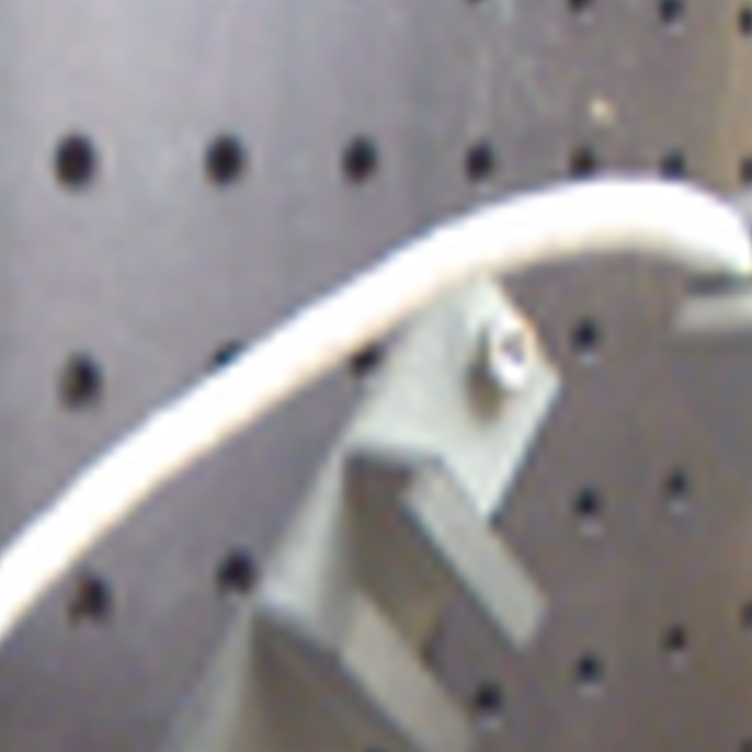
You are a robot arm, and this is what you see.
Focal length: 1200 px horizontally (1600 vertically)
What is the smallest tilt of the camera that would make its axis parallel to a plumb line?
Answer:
33 degrees
